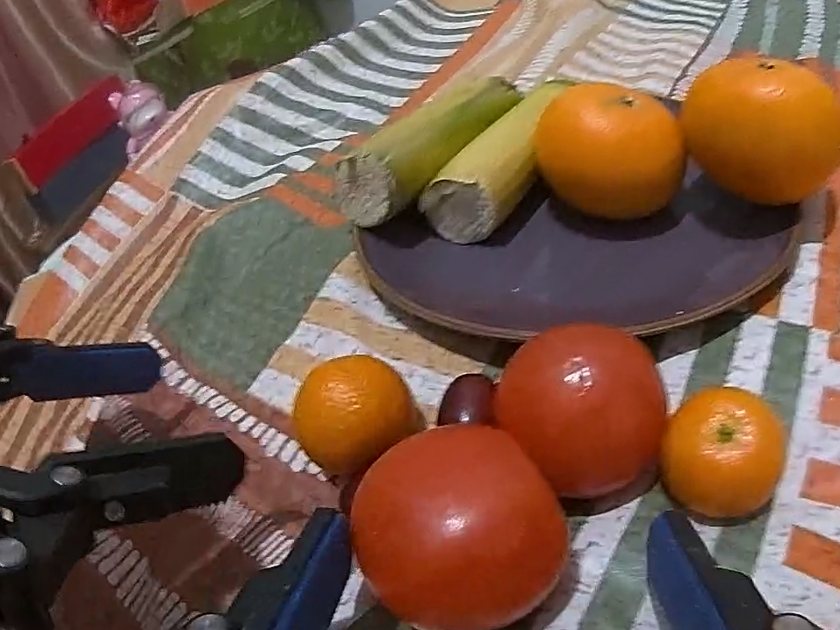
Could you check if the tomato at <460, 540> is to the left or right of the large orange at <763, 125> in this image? Left.
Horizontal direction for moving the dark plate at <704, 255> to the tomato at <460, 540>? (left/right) Left.
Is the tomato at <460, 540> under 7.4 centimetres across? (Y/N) Y.
